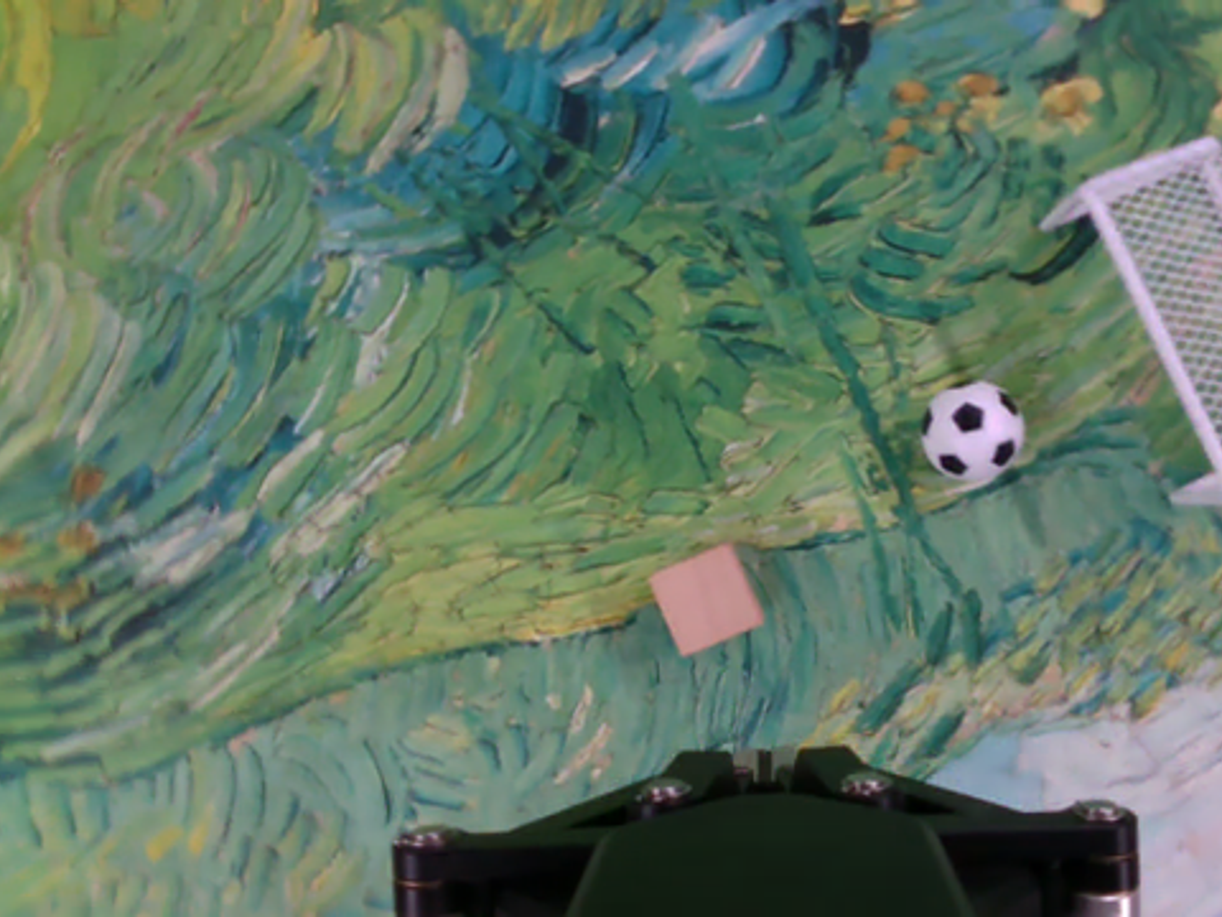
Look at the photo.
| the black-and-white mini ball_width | 34 mm |
